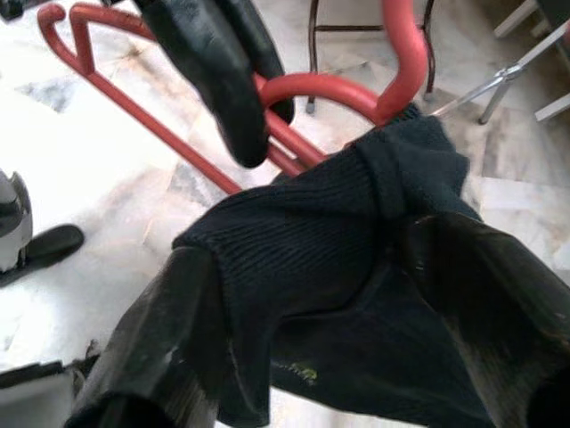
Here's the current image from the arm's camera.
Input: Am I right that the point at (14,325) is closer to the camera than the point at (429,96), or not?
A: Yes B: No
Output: A
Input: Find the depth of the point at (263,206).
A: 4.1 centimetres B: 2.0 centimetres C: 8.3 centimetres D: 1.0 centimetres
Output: C
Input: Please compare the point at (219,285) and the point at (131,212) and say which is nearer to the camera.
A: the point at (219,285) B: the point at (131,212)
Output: A
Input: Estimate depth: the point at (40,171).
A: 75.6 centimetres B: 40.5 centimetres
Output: A
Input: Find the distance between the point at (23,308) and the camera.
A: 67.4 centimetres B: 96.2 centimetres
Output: A
